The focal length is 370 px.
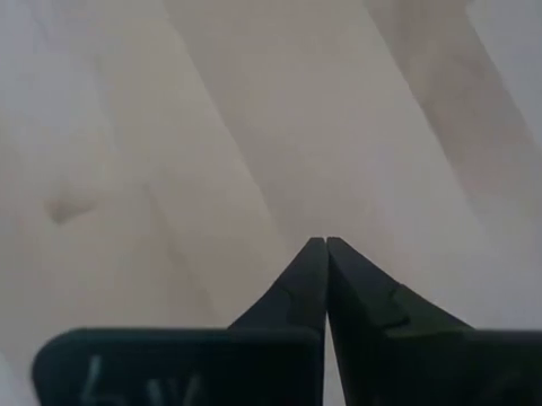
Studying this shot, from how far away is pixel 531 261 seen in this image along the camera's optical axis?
18.2 centimetres

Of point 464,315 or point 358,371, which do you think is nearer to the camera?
point 358,371

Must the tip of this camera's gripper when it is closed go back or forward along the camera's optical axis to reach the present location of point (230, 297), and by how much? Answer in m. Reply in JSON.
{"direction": "forward", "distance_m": 0.067}

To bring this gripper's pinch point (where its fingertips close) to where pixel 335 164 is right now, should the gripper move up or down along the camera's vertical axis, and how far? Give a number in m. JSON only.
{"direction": "up", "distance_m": 0.037}

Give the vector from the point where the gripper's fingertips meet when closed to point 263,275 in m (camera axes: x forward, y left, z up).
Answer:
(0.068, 0.018, -0.018)

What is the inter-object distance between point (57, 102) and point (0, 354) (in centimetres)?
12.0

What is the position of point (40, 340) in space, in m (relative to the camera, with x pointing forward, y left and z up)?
(0.171, 0.106, -0.063)

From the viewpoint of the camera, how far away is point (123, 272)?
17.5 centimetres

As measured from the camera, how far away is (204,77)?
0.183 metres

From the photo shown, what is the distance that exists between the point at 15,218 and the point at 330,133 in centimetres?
15.6

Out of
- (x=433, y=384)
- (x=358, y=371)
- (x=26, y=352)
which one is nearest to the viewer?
(x=433, y=384)

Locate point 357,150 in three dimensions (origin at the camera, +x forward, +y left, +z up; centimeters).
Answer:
(18.3, -4.4, 2.6)

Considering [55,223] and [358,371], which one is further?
[55,223]

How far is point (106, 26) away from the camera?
0.598 ft

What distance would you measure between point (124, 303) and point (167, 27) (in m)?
0.137

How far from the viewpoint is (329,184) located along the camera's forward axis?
0.181m

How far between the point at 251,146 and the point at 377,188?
0.067 m

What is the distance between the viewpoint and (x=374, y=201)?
0.181m

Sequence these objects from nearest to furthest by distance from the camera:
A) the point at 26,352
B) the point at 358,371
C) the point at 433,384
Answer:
the point at 433,384
the point at 358,371
the point at 26,352

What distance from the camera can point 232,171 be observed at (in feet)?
0.590

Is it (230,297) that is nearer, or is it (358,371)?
(358,371)

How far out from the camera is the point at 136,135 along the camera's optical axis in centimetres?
17.9

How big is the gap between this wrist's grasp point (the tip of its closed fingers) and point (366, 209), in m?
0.081

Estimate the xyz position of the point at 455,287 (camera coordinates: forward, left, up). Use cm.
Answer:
(18.0, -9.3, -4.2)

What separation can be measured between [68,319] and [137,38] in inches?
5.48

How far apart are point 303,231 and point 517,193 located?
0.114m

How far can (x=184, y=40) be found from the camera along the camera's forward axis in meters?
0.183
